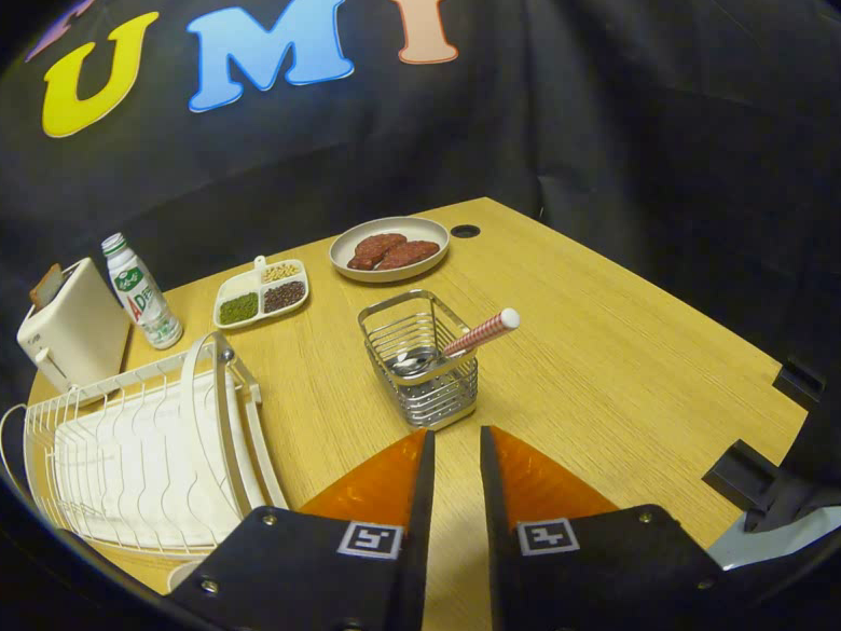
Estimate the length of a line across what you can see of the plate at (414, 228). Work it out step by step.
Real size ≈ 20.2 cm
Edge pixels: (329, 256), (449, 243)
Size in pixels = √((449 − 329)² + (256 − 243)²) = 121 px
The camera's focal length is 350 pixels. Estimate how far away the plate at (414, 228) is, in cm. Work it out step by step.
Depth = focal length × real size ÷ size in pixels = 350 × 20.2 ÷ 121 = 58.4 cm
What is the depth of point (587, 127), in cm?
80.2
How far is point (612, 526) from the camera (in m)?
0.063
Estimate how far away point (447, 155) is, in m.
0.852
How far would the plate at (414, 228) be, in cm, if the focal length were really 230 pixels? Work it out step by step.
Depth = focal length × real size ÷ size in pixels = 230 × 20.2 ÷ 121 = 38.4 cm
